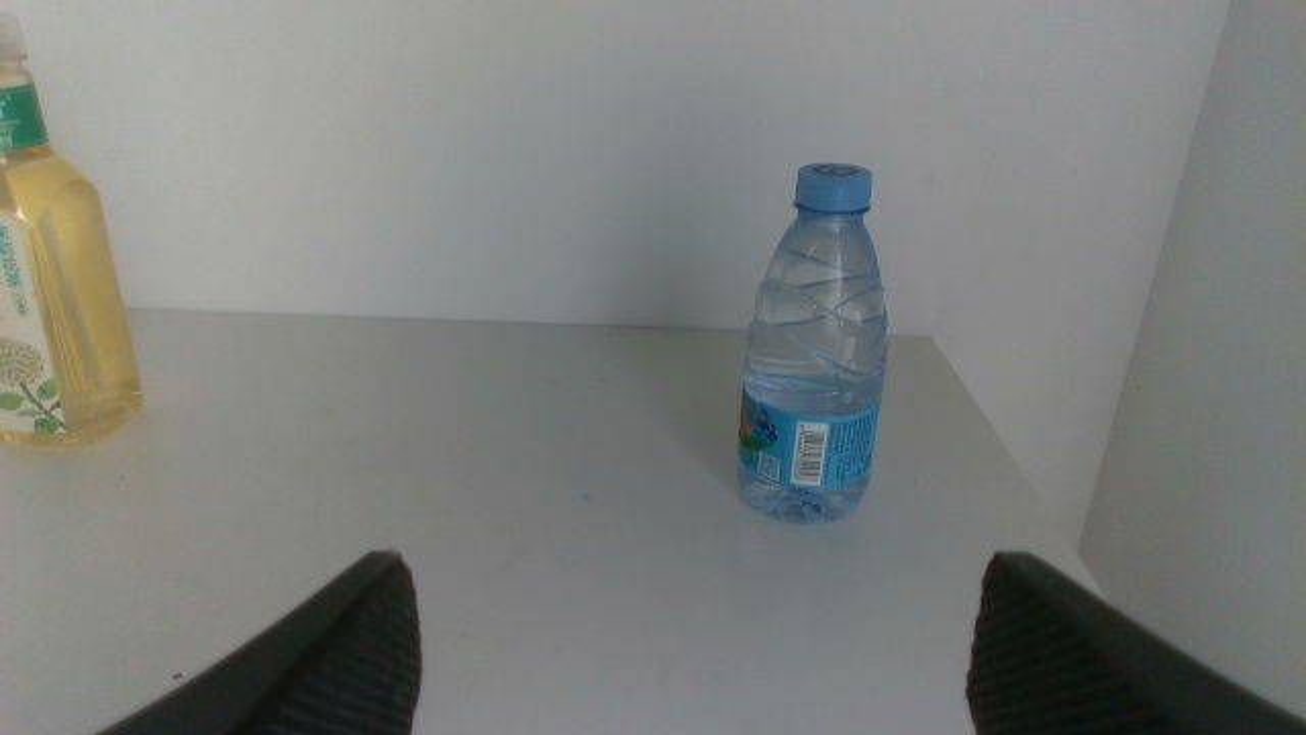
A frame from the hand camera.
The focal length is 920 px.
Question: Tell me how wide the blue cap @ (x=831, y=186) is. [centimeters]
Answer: 3.1 centimeters

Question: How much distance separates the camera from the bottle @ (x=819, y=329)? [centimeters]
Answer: 40.5 centimeters

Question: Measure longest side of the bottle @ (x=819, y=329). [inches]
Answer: 6.6 inches

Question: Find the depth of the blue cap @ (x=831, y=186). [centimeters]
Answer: 38.4 centimeters

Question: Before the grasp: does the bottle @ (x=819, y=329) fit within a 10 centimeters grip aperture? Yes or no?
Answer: yes

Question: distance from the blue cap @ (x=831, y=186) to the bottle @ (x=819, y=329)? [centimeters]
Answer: 6.2 centimeters

